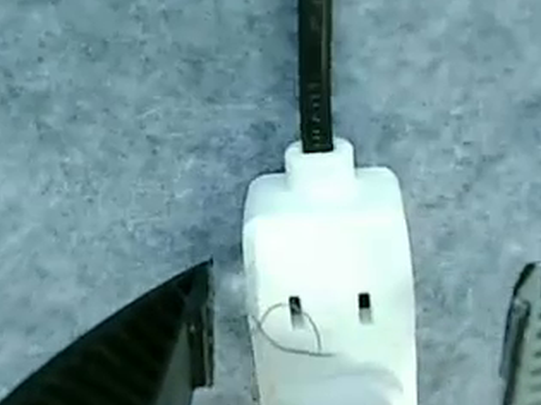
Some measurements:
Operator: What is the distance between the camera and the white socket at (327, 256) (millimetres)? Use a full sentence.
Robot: Along the camera's viewing axis, the white socket at (327, 256) is 124 millimetres out.
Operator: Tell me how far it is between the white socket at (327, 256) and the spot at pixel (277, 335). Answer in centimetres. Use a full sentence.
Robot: Measured point to point, the white socket at (327, 256) and the spot at pixel (277, 335) are 1.6 centimetres apart.
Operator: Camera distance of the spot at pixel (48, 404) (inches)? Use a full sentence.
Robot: The spot at pixel (48, 404) sits 3.8 inches from the camera.
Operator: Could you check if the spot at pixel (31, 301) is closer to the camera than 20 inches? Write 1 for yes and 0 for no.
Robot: 1
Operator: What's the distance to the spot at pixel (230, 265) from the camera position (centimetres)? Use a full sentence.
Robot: From where the picture was taken, the spot at pixel (230, 265) is about 15.1 centimetres away.
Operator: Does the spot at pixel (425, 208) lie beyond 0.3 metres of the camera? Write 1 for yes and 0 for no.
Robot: 0
